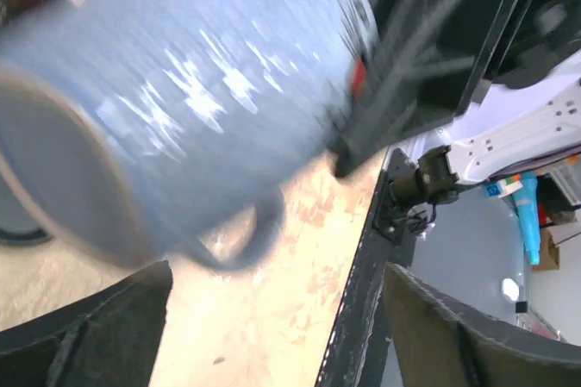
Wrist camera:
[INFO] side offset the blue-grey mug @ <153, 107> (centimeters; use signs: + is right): -2.1
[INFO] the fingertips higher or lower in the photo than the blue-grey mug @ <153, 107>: lower
